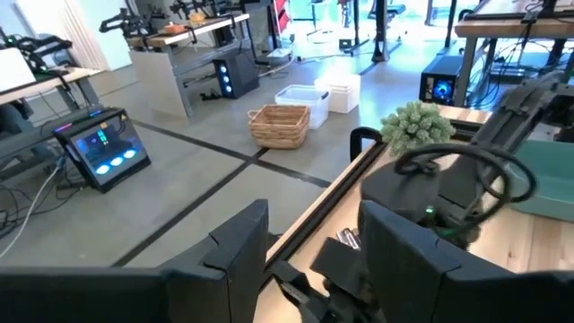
- depth from camera for point x=471, y=194
(in metres)
- 0.32 metres.
- Which one is closer to the lens, point x=307, y=19 or point x=264, y=81, in this image?
- Point x=264, y=81.
- What's nearer the camera in this picture, point x=324, y=226 or point x=348, y=39?
- Point x=324, y=226.
- which one is more distant point x=503, y=257 or point x=334, y=97
- Point x=334, y=97.
